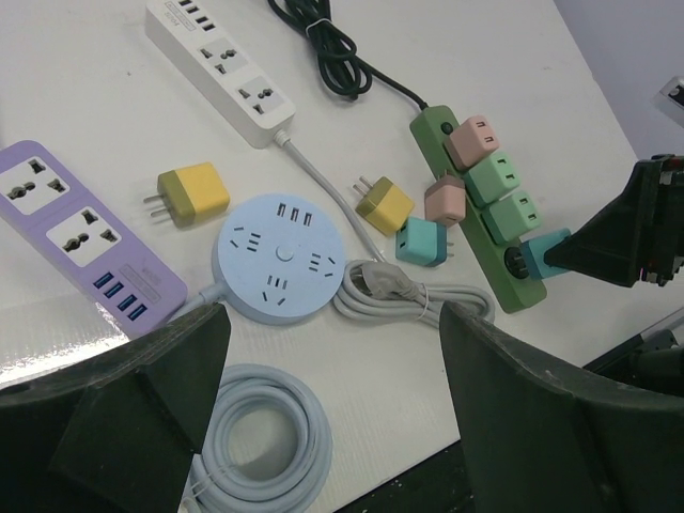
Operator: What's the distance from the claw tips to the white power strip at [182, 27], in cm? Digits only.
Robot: 34.7
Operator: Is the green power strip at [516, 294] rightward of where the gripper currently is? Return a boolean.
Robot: True
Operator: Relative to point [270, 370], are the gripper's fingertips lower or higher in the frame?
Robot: Higher
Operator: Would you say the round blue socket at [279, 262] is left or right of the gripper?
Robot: left
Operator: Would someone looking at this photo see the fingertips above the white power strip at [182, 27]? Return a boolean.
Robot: False
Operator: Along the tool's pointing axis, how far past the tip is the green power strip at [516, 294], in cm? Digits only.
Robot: 16.7
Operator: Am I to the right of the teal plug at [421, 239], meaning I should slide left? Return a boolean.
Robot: False
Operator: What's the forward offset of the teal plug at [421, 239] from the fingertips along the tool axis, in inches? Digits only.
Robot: 7.6
